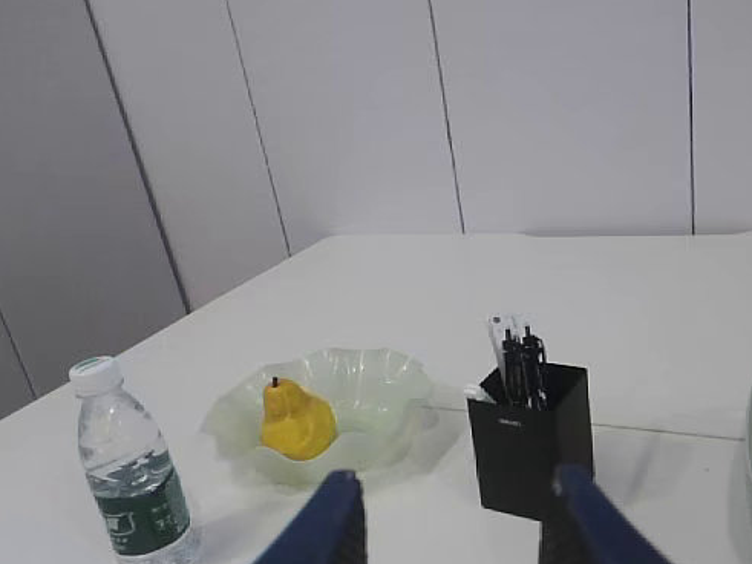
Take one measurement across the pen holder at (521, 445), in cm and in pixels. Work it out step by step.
Physical size ≈ 9.4 cm
Opposite edges: (474, 449), (590, 436)
Size in the image = √((590 - 474)² + (449 - 436)²) = 117 px
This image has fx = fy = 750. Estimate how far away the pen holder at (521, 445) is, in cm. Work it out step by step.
Depth = focal length · physical size / size in the image = 750 · 9.4 / 117 = 60.3 cm
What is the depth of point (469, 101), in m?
1.266
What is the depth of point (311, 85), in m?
1.403
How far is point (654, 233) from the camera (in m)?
1.224
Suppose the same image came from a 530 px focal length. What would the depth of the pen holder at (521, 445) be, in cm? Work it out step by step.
Depth = focal length · physical size / size in the image = 530 · 9.4 / 117 = 42.6 cm
